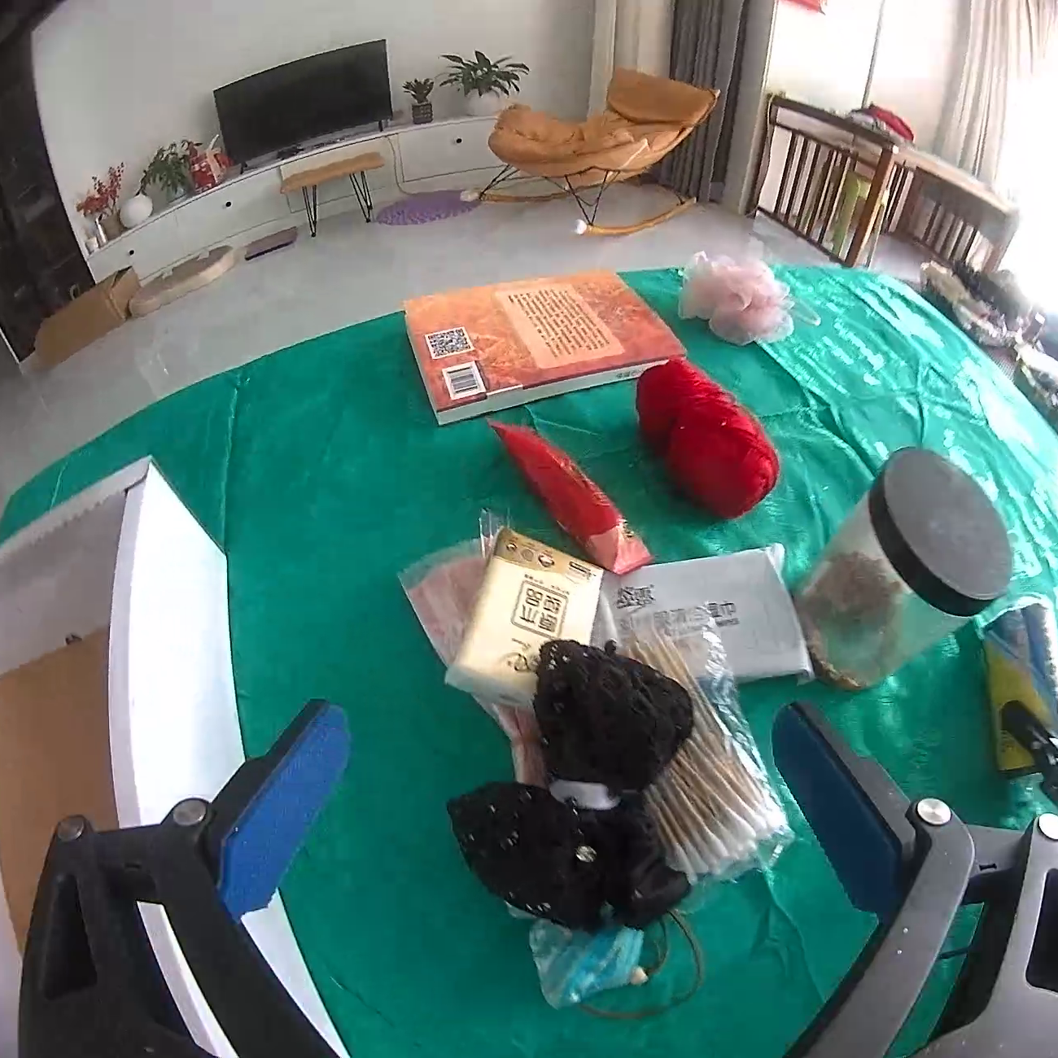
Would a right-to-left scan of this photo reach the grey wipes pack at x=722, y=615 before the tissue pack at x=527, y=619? Yes
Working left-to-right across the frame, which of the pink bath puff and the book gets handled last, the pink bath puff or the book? The pink bath puff
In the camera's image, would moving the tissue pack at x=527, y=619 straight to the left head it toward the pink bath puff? No
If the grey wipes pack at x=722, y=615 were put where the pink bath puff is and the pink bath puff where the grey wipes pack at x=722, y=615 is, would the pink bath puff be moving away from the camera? No
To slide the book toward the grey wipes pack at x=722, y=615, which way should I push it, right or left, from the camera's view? Right
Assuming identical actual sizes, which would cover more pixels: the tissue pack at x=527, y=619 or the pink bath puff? The tissue pack
